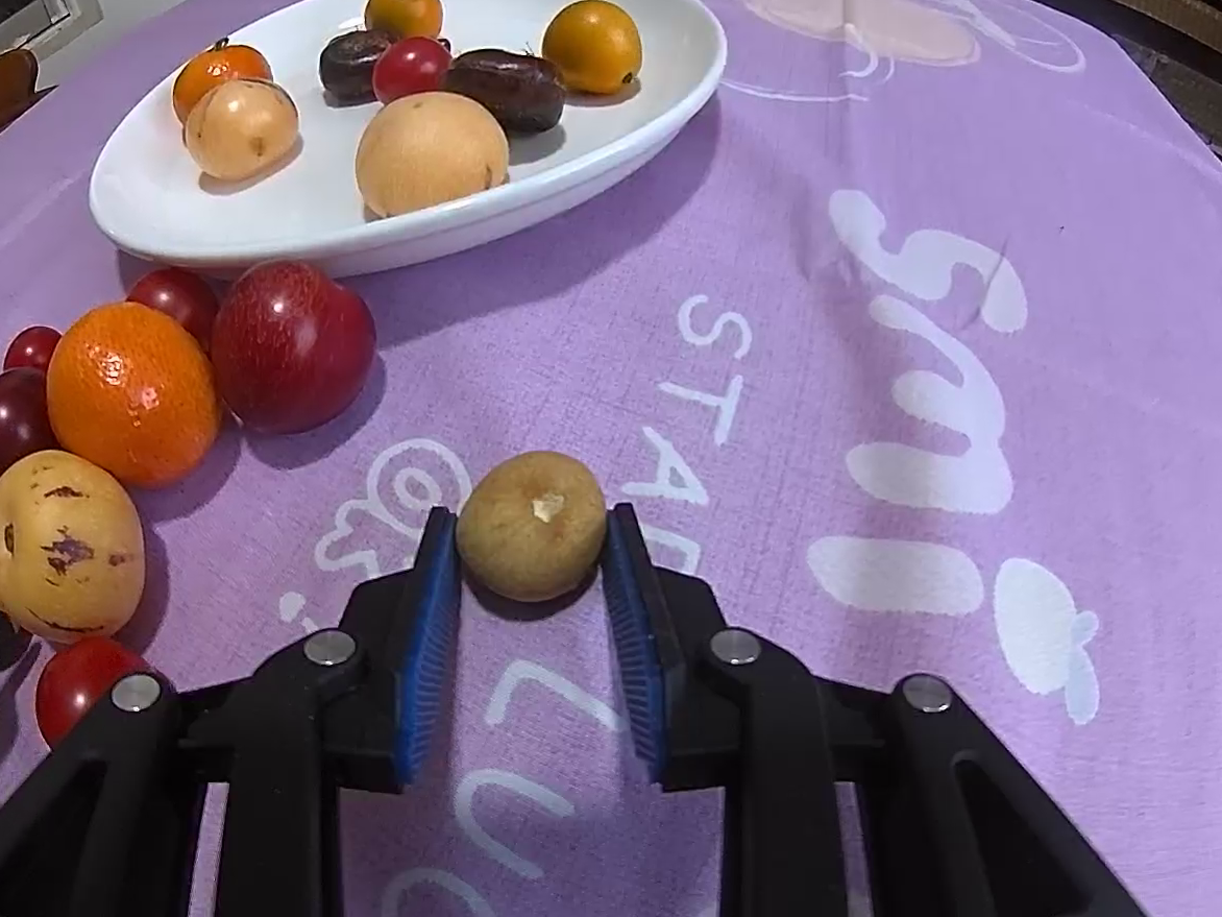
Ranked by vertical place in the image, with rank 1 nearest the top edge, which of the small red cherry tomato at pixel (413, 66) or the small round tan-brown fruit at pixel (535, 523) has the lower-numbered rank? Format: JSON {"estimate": "the small red cherry tomato"}
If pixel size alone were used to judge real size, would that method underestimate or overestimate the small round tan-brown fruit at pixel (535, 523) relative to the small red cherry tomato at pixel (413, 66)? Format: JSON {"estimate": "overestimate"}
